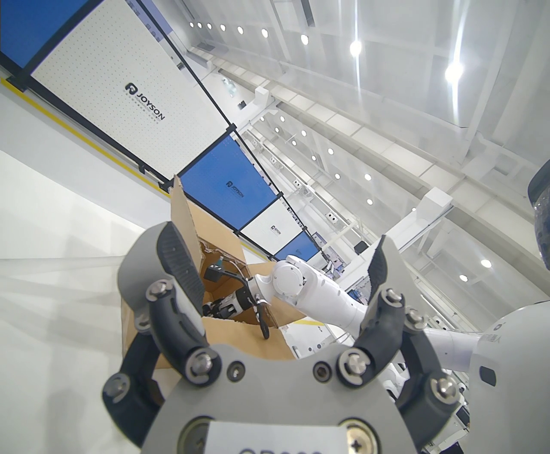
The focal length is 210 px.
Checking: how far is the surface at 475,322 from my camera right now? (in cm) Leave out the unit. 543
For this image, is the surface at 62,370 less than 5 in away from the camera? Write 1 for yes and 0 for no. 0
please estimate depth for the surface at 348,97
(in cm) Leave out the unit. 555
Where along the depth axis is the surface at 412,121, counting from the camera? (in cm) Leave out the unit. 468
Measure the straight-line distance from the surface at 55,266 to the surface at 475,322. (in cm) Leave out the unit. 829
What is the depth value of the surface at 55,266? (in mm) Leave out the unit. 340
